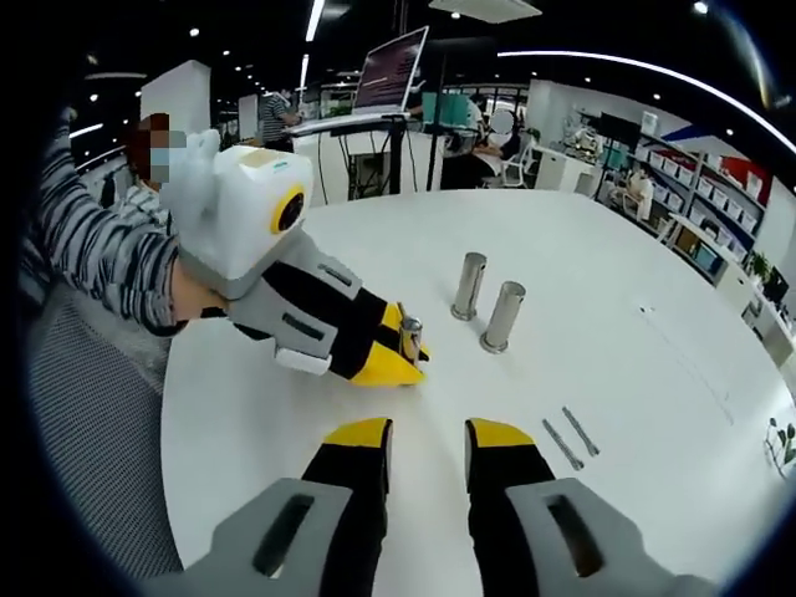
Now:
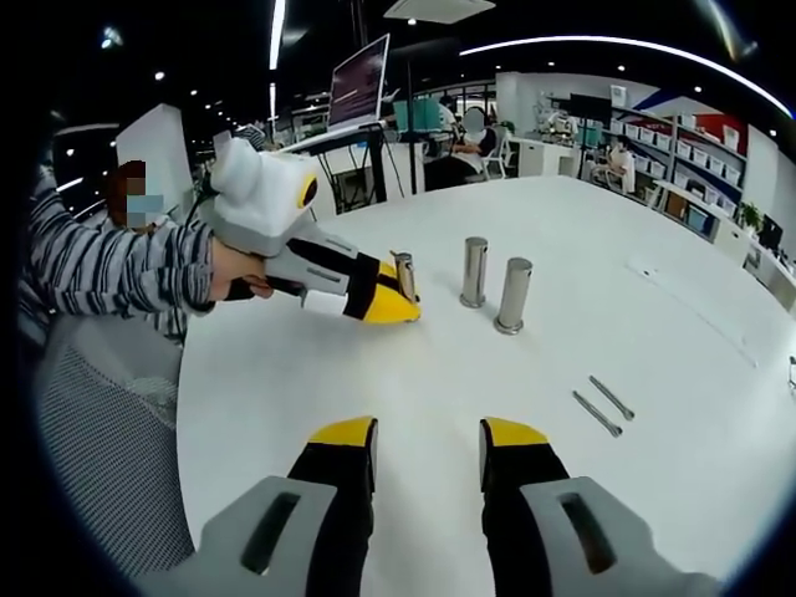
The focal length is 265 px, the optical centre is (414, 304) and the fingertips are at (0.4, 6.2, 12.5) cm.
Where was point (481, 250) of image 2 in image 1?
[479, 268]
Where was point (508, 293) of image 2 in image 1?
[498, 313]
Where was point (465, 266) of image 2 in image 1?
[461, 280]
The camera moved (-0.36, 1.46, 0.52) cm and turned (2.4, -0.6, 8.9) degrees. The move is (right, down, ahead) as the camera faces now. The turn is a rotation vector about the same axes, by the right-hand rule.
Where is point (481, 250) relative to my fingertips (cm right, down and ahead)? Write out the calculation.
Same point in image 1: (479, 268)
Lens distortion: small
With the camera's turn undone = (479, 268) rotated by (-2.4, 0.6, -8.9) degrees = (476, 269)
Shift in y = 269 − 250 = 19 px
Pixels from centre = 269 − 304 = -35 px
Depth = (focal length × move down − pixels from centre × move ahead) / shift = (265 × 1.46 − (-35) × 0.52) / 19 = (386.9 − (-18.2)) / 19 = 405.1 / 19 = 21.3 cm
Right of the camera ≈ 5.7 cm
Down from the camera ≈ -4.5 cm
From the fingertips = (right, down, depth) − fingertips = (5.7, -4.5, 21.3) − (0.4, 6.2, 12.5) = (5.3, -10.7, 8.8) cm
If I closed now, would that point be between the fingertips? no
